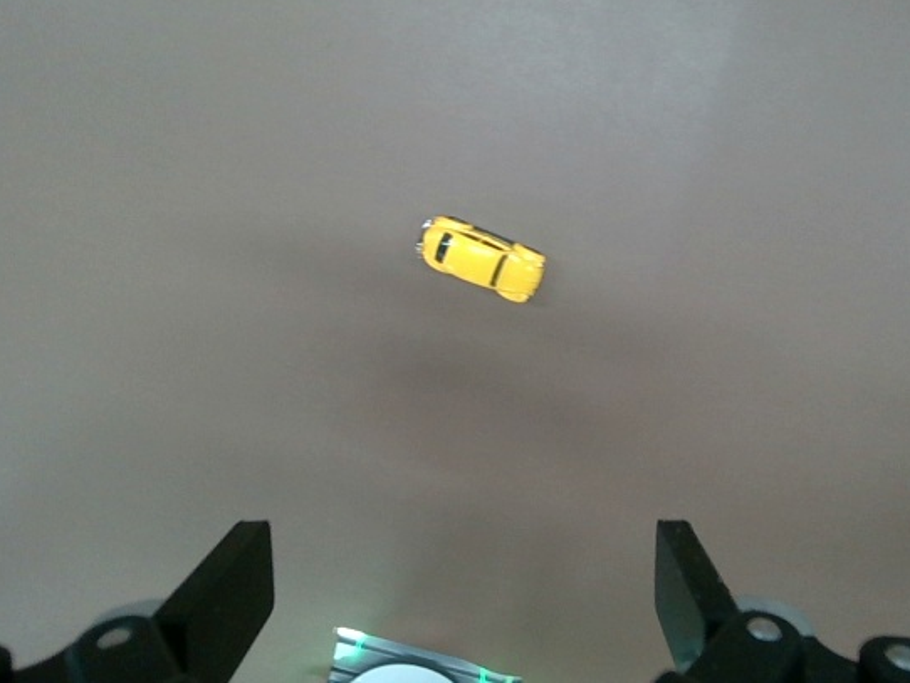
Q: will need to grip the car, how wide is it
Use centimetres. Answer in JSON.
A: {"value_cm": 4.5}
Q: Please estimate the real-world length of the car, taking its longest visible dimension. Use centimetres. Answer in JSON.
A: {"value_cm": 11.0}
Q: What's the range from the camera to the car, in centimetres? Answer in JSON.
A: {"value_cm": 53.8}
